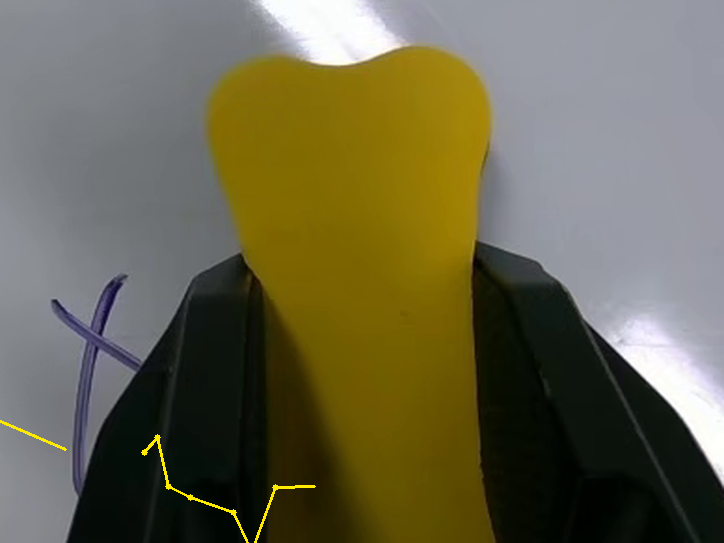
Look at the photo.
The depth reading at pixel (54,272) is 4.7 inches.
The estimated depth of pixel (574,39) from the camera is 4.4 inches.
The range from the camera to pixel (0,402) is 4.8 inches.
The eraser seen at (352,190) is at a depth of 3.5 inches.
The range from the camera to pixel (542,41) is 4.5 inches.
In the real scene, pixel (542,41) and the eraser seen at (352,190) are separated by 1.8 inches, point to point.
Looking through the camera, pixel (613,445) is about 2.6 inches away.
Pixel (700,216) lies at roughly 4.4 inches from the camera.
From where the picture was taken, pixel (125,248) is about 4.7 inches away.
